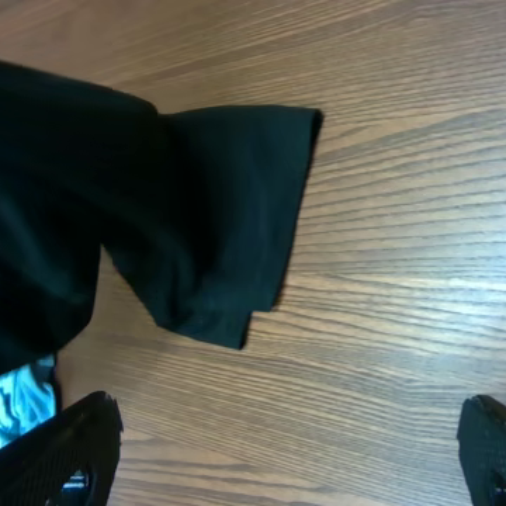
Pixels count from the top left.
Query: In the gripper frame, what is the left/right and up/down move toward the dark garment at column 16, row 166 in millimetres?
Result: left 170, up 2
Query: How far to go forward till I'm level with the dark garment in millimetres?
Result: 203
